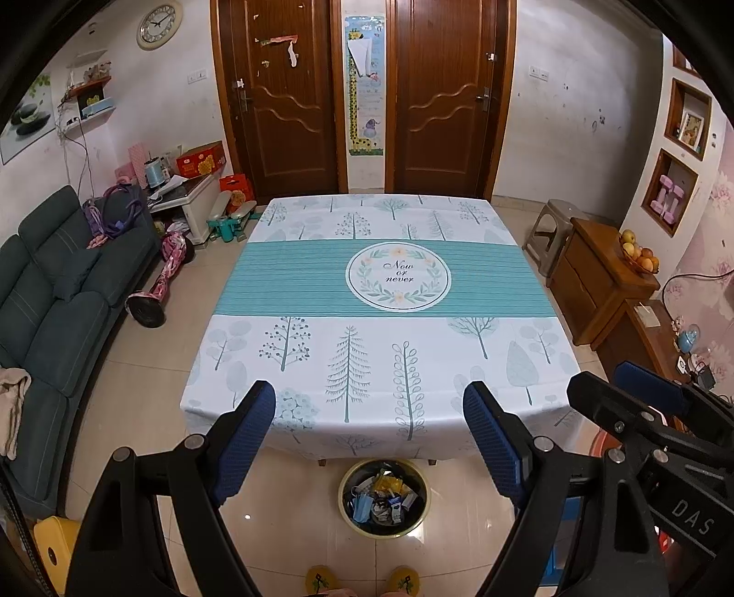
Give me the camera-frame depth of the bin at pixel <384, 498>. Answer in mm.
~680 millimetres.
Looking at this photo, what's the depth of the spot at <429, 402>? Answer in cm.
~36.0 centimetres.
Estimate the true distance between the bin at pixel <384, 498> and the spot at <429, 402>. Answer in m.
~0.526 metres.
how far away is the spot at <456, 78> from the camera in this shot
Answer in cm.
~148.9 centimetres.
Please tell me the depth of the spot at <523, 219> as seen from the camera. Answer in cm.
~200.0 centimetres.
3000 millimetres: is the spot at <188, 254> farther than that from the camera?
No.
